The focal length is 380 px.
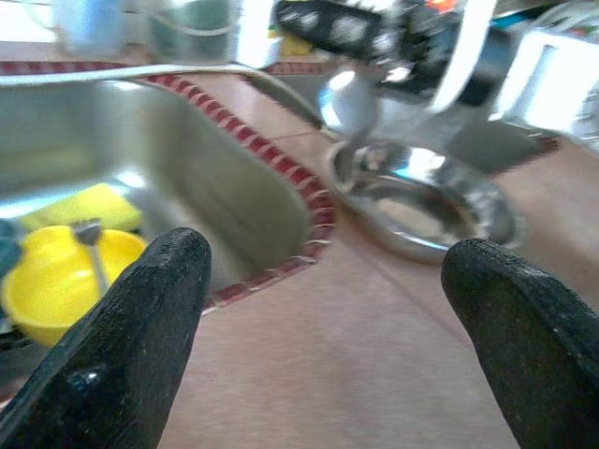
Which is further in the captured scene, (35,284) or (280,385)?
(35,284)

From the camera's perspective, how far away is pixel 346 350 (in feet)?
0.582

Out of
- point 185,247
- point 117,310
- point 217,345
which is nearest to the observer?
point 117,310

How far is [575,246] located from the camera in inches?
12.08

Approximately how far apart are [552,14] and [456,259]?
32.35 inches

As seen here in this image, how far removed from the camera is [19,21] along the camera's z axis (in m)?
0.385

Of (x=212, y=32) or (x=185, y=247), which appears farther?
(x=212, y=32)

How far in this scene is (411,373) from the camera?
175mm

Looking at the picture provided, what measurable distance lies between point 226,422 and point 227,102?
1.065ft

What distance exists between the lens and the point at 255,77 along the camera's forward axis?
49.4 cm

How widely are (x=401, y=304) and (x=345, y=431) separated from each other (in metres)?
0.082

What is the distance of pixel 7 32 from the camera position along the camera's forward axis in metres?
0.387

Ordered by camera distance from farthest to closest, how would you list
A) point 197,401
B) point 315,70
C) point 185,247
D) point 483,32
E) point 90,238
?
1. point 315,70
2. point 90,238
3. point 483,32
4. point 197,401
5. point 185,247

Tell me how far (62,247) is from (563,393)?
14.12 inches

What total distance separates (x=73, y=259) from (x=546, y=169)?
50.6 cm

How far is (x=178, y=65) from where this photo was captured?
16.39 inches

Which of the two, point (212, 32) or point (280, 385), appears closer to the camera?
point (280, 385)

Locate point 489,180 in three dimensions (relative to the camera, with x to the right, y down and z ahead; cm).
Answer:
(15.0, -3.4, 29.9)

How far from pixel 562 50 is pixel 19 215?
0.483 meters

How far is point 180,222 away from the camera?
436 mm

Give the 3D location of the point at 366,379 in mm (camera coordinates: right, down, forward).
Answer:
(29, 70, 167)

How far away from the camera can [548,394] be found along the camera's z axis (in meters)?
0.064

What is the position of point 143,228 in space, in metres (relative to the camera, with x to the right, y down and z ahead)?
(-0.182, 0.007, 0.430)
